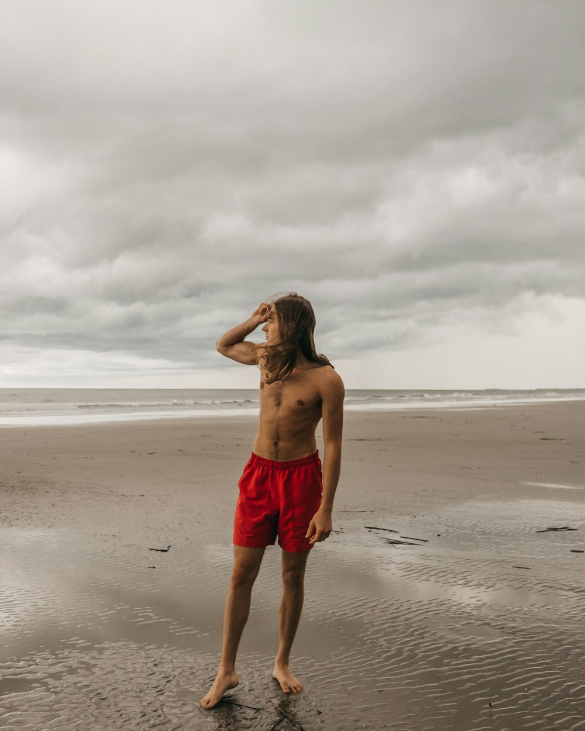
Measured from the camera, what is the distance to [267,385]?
3.28 m

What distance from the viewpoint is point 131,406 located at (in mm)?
39750

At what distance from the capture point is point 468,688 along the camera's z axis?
294 centimetres

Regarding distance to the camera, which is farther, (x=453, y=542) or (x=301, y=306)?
(x=453, y=542)

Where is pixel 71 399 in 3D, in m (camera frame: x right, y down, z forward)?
(-21.20, 3.29, 59.38)

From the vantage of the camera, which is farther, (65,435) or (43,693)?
(65,435)

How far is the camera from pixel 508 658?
3.24 m

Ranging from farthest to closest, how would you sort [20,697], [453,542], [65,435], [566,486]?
[65,435] > [566,486] > [453,542] > [20,697]

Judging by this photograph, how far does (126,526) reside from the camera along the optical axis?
6.09 metres

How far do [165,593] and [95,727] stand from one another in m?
1.68

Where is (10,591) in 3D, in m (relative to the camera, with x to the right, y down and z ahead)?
(-1.92, 1.54, 4.21)

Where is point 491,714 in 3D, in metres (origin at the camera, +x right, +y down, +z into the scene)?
(0.87, 1.53, 2.70)

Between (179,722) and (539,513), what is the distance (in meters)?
5.21

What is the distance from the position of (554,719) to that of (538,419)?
844 inches

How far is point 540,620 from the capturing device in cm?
376

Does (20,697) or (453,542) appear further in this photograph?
(453,542)

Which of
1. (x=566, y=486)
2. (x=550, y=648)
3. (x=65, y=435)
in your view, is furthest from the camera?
(x=65, y=435)

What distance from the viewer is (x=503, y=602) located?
407 centimetres

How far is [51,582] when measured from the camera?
14.4 ft

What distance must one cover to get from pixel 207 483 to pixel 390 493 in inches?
101

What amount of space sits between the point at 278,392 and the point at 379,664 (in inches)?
58.7

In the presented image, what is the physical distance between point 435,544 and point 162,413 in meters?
25.3

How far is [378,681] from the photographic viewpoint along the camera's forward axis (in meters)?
3.00
